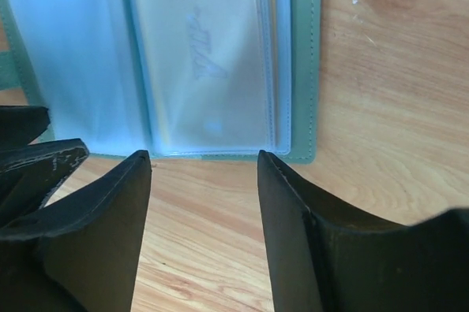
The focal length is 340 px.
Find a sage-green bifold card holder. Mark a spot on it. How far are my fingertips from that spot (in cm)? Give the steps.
Where the fingertips would meet: pixel (189, 162), depth ~ 14.9 cm
Sage-green bifold card holder: pixel (163, 35), depth ~ 15.7 cm
Ahead = object depth - fingertip depth = 15.7 - 14.9 = 0.8 cm
Right of the fingertips ~ -1.2 cm
Down from the fingertips ~ -5.8 cm
Straight-line distance = sqrt(ahead**2 + right**2 + down**2) = sqrt(0.8**2 + (-1.2)**2 + (-5.8)**2) = 6.0 cm
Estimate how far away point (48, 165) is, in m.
0.158
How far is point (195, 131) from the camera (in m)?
0.172
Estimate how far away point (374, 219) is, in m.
0.078
